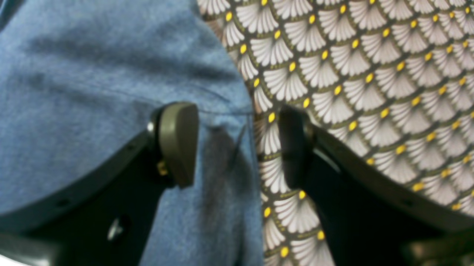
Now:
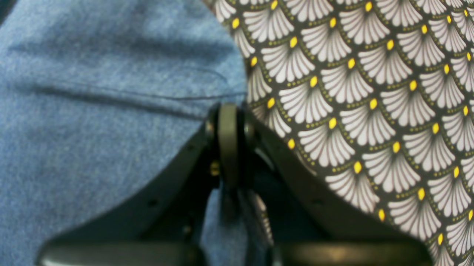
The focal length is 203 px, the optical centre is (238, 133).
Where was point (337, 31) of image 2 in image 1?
[328, 63]
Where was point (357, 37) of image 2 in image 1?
[343, 71]
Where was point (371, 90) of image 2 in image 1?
[350, 116]
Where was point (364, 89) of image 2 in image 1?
[345, 115]
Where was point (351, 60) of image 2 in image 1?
[338, 87]
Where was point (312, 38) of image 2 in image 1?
[307, 66]
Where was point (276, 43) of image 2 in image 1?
[277, 67]
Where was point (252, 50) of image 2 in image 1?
[256, 72]
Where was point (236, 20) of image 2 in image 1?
[244, 46]
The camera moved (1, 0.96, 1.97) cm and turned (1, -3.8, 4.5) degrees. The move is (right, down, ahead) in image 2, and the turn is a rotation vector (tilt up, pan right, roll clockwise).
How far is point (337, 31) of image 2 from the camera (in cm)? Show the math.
In image 1: (328, 63)
Lens distortion: small
With the camera's turn undone = (328, 63) rotated by (-1, 3.8, -4.5) degrees = (338, 57)
Disparity in y = 57 - 31 = 26 px
Pixels from centre = 57 - 133 = -76 px
Depth = (focal length · move down - pixels from centre · move ahead) / disparity = (203 · 0.96 - (-76) · 1.97) / 26 = (194.88 - (-149.72)) / 26 = 344.6 / 26 = 13.3 cm
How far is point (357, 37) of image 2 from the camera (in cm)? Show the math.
In image 1: (343, 71)
Lens distortion: small
With the camera's turn undone = (343, 71) rotated by (-1, 3.8, -4.5) degrees = (355, 64)
Disparity in y = 64 - 37 = 27 px
Pixels from centre = 64 - 133 = -69 px
Depth = (focal length · move down - pixels from centre · move ahead) / disparity = (203 · 0.96 - (-69) · 1.97) / 27 = (194.88 - (-135.93)) / 27 = 330.81 / 27 = 12.3 cm
